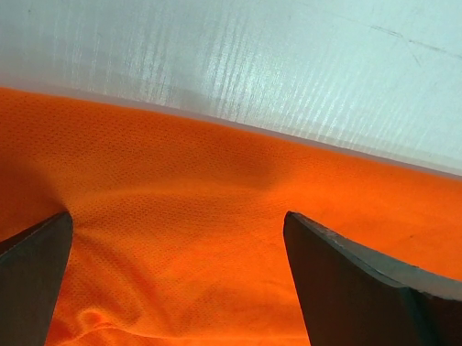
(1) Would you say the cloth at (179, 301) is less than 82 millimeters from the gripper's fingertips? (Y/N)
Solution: Y.
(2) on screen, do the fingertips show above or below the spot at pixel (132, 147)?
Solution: Below.
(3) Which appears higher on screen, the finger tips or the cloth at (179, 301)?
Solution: The finger tips.
